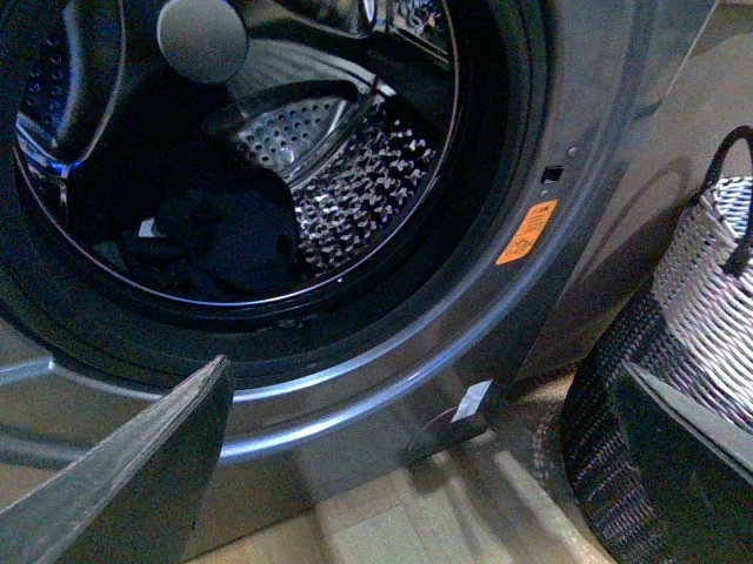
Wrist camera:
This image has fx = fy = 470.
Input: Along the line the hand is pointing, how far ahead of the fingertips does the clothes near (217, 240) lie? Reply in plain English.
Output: Measured along the approach axis, the fingertips are short of the clothes near (217, 240) by 36.3 centimetres.
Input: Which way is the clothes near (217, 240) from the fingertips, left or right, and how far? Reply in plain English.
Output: Measured sideways from the fingers, the position of the clothes near (217, 240) is 17.3 centimetres to the left.
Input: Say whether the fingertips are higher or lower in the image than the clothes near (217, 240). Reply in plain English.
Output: In the image, the fingertips appear lower than the clothes near (217, 240).
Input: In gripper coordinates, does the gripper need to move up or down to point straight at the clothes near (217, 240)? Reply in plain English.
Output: In the end effector's frame, the vertical direction toward the clothes near (217, 240) is down.
